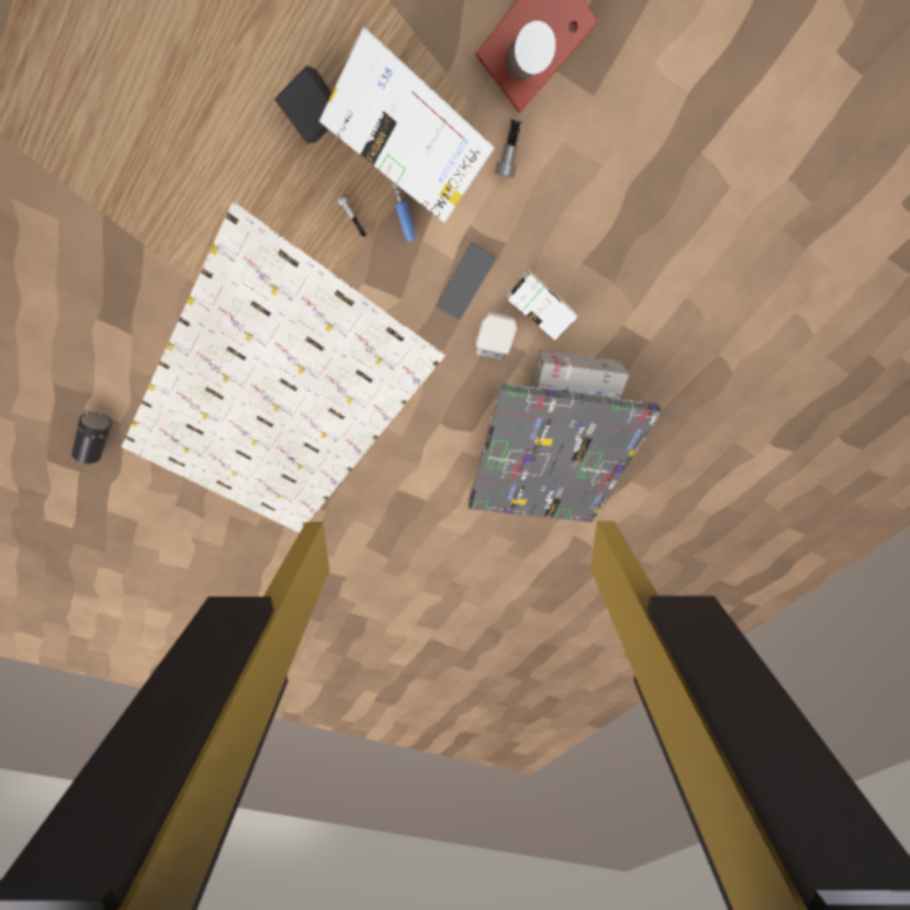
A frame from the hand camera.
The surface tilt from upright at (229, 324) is 90 degrees.
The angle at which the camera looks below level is 54 degrees.
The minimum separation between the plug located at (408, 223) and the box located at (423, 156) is 1.3 centimetres.
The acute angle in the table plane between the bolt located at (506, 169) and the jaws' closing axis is 78 degrees.
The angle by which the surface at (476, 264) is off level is 0 degrees.
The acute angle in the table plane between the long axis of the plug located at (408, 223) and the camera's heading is 14 degrees.
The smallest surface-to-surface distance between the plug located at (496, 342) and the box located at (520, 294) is 1.1 centimetres.
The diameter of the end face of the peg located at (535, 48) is 2.3 centimetres.
